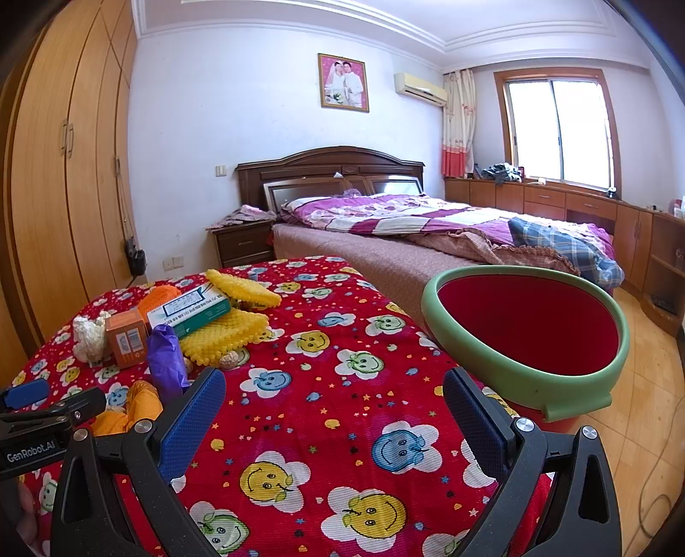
Query: Between the spot at pixel x=533, y=302 and the spot at pixel x=254, y=330, which is nearer the lens?
Result: spot at pixel x=254, y=330
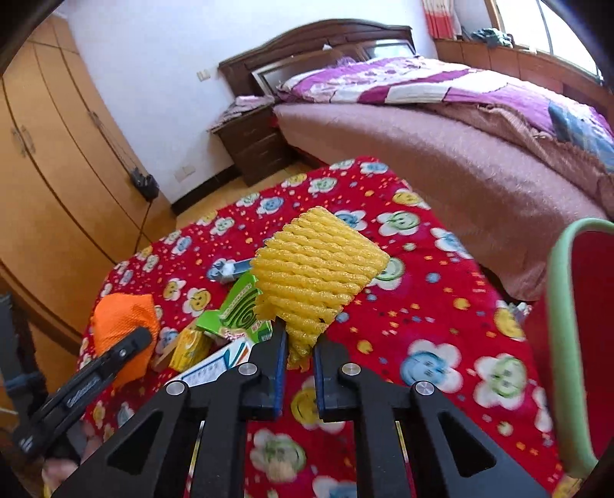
Query: Between the spot at pixel x=334, y=241 and the spot at pixel x=340, y=199, which is nearer the lens?
Result: spot at pixel x=334, y=241
